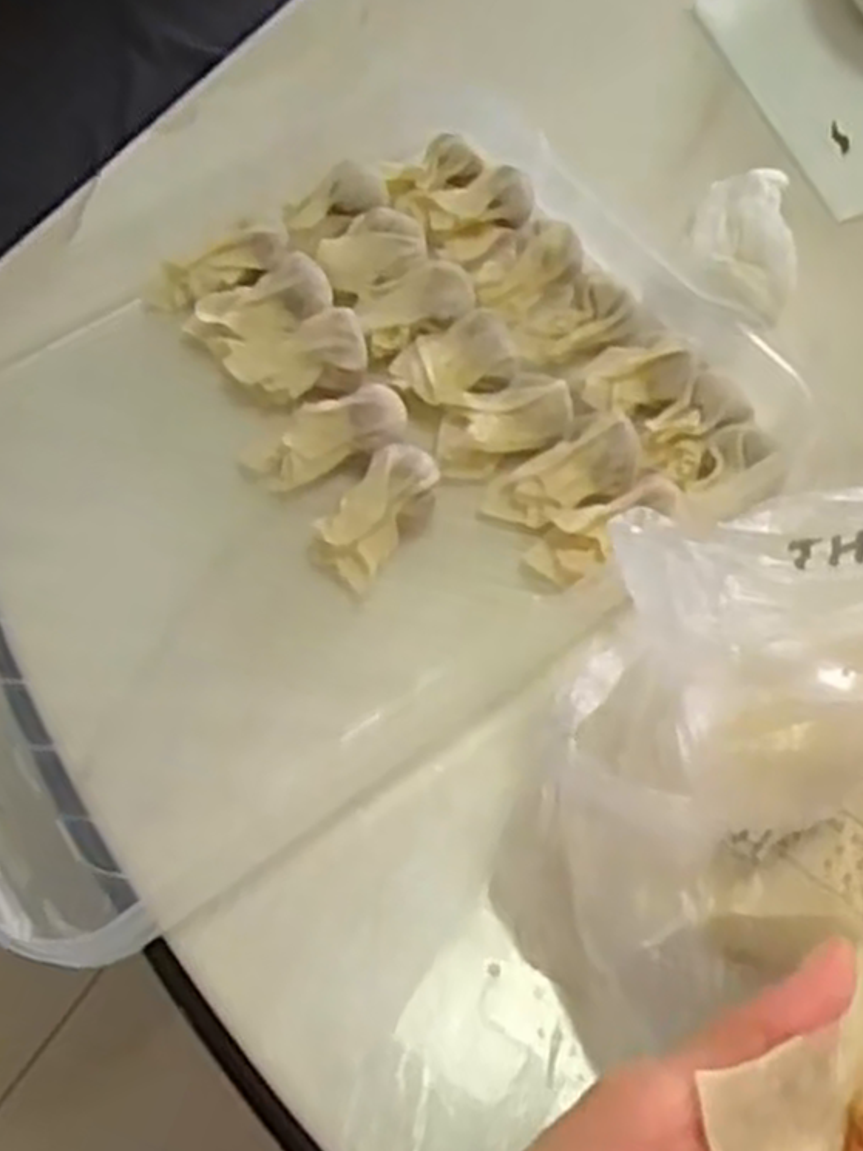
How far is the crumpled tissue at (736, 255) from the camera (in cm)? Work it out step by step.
Endpoints: (764, 167), (765, 324)
True span: about 6.0 cm
Span in the image = sqrt((765 - 764)^2 + (324 - 167)^2) = 157 px
Focal length: about 1230 px
Depth = focal length * true span / span in the image = 1230 * 6.0 / 157 = 47.0 cm
